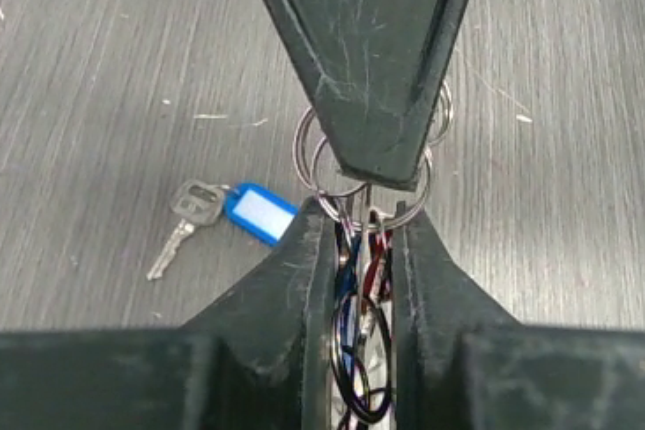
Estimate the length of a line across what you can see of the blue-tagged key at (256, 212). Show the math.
True size ≈ 2.2 cm
Opposite edges: (245, 230), (269, 193)
Apparent size = sqrt((269 - 245)^2 + (230 - 193)^2) = 44 px
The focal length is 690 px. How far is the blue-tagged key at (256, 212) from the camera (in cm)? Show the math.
Distance from the camera = focal length * true size / apparent size = 690 * 2.2 / 44 = 34.5 cm
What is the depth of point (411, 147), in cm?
11.6
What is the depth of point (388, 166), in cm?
11.6
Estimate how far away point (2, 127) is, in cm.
34.9
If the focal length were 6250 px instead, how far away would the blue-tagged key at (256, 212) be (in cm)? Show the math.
Distance from the camera = focal length * true size / apparent size = 6250 * 2.2 / 44 = 312.5 cm
